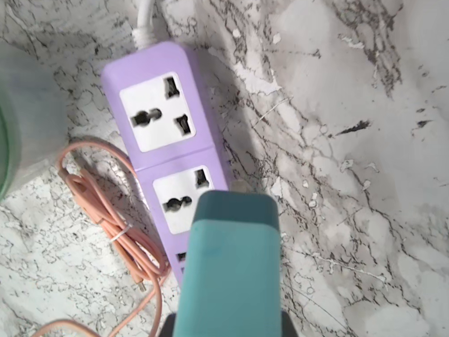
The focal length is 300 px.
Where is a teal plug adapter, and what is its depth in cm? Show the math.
Position in the image: (228, 317)
Opposite edges: (183, 282), (280, 298)
Apparent size = sqrt((280 - 183)^2 + (298 - 282)^2) = 98 px
Physical size: about 2.5 cm
Distance = focal length * physical size / apparent size = 300 * 2.5 / 98 = 7.7 cm
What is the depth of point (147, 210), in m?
0.215
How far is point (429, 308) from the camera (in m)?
0.221
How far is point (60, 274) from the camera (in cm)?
23.3
